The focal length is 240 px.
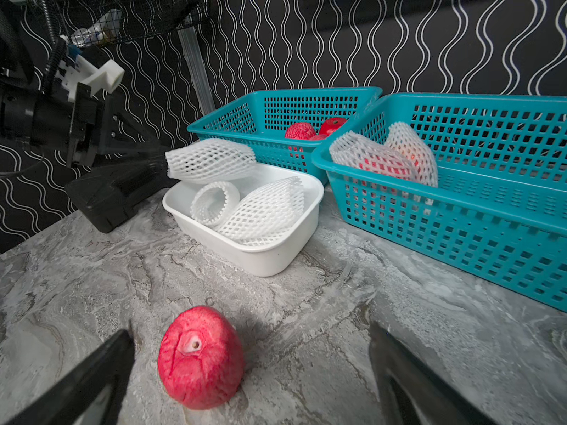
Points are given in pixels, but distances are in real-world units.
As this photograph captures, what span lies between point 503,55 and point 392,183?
13.45 inches

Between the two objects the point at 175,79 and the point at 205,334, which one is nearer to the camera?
the point at 205,334

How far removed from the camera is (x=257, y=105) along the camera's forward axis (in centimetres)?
64.9

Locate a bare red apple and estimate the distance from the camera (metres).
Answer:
(199,356), 0.186 metres

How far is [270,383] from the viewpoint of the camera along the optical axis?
0.223m

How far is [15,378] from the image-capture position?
0.239 metres

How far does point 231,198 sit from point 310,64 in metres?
0.408

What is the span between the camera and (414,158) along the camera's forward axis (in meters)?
0.346

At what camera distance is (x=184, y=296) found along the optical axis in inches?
11.89

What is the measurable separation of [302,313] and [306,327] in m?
0.015

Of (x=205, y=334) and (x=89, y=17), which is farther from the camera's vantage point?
(x=89, y=17)

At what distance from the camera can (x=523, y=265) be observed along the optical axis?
9.44 inches

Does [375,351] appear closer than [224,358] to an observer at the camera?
Yes

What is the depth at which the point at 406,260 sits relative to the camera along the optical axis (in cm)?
31.4

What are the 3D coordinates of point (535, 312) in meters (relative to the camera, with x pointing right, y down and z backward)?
(0.233, 0.087, -0.257)

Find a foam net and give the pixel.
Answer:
[211,165]

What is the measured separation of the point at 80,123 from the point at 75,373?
0.955 feet

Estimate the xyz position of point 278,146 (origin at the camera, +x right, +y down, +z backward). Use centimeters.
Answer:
(-1.1, -10.6, -40.5)

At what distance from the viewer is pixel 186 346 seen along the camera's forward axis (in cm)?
19.1
